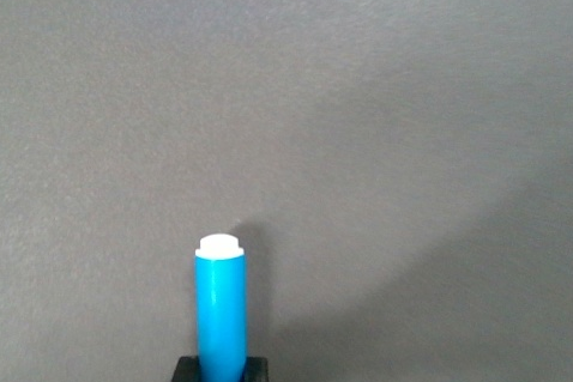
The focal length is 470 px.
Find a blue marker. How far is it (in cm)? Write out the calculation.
Position in the image: (219, 322)
Edge pixels: (201, 373), (242, 373)
Apparent size = 242 - 201 = 41 px
Real size ≈ 1.3 cm
Depth = focal length · real size / apparent size = 470 · 1.3 / 41 = 14.9 cm
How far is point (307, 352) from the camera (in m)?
0.167
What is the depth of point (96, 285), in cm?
16.7
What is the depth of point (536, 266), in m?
0.160
